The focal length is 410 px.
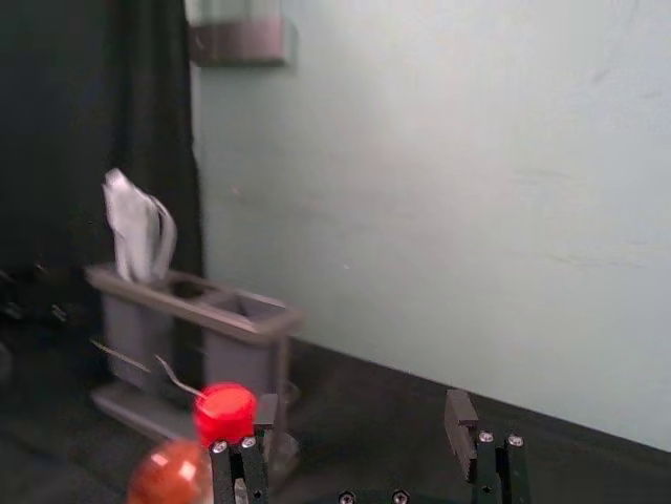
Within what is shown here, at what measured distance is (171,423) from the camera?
0.439 meters

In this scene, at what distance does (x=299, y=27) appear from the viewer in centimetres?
86.3

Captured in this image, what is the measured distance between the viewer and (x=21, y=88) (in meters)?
0.793

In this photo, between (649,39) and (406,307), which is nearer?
(649,39)

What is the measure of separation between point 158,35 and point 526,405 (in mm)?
1124

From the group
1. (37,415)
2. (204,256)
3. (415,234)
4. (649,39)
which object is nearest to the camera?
(37,415)

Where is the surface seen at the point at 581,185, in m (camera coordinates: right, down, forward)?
(0.416, -0.114, 0.692)

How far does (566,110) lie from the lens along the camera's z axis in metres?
0.679

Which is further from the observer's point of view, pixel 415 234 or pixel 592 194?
pixel 415 234

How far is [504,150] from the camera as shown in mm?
734

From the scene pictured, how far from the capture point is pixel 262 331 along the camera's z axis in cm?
32.5

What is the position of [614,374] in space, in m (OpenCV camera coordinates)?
(0.497, 0.215, 0.726)

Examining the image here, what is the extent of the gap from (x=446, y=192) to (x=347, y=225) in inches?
8.79

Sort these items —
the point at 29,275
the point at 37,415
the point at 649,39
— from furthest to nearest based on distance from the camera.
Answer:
1. the point at 649,39
2. the point at 29,275
3. the point at 37,415

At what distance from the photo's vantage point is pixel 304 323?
101.0cm

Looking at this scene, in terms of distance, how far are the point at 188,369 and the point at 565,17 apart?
2.572 feet

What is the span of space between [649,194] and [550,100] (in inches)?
8.56

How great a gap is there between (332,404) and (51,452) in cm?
29.6

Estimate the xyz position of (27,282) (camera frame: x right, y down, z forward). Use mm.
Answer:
(-381, 37, 507)

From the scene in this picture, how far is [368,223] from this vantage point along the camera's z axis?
882 millimetres

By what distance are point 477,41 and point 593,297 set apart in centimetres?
49.2

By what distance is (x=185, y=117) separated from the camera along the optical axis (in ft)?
3.300

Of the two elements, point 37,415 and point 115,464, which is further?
point 37,415
